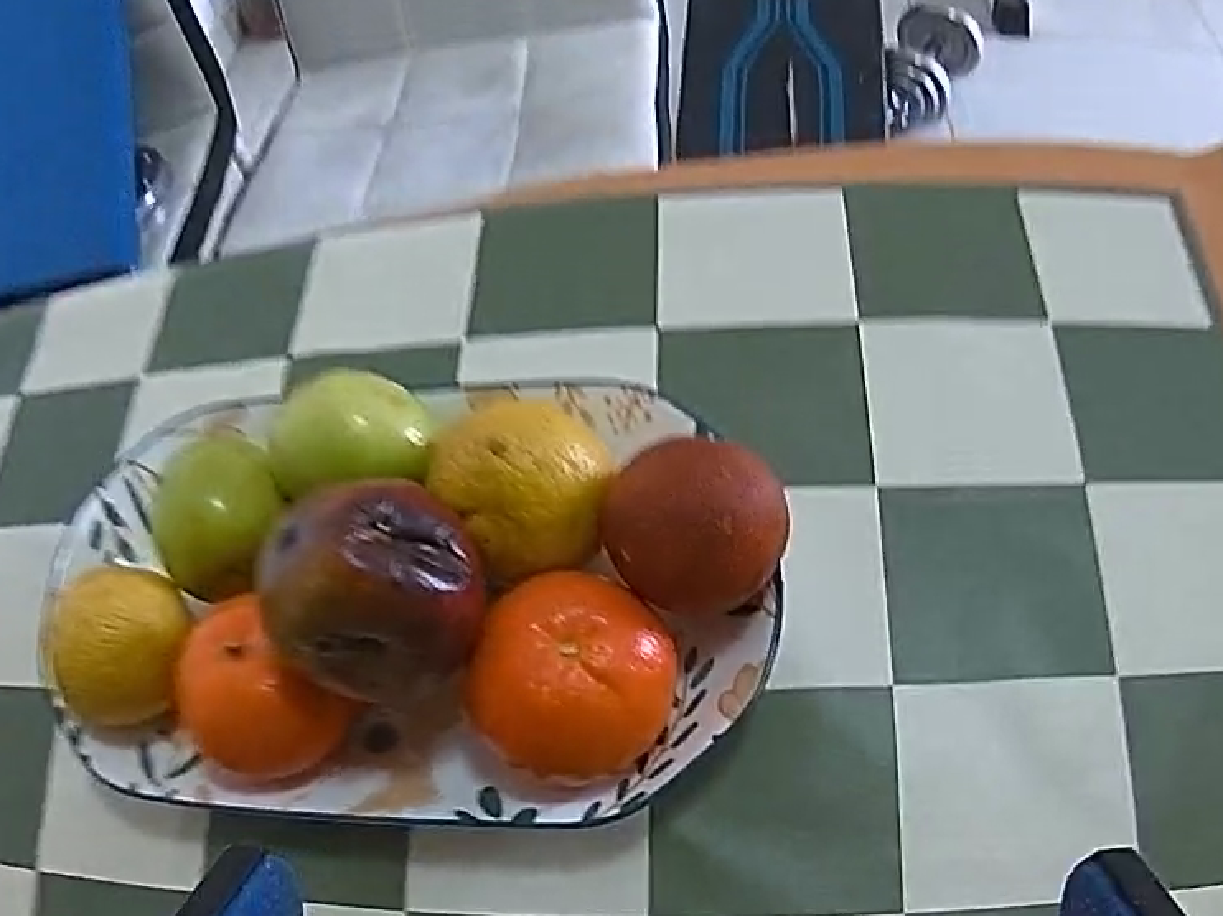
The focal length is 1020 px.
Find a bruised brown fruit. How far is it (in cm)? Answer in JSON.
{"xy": [373, 588], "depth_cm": 26.1}
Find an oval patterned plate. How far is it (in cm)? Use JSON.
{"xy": [717, 669], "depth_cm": 32.3}
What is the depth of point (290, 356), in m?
0.42
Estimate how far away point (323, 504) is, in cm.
26.9
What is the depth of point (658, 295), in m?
0.41
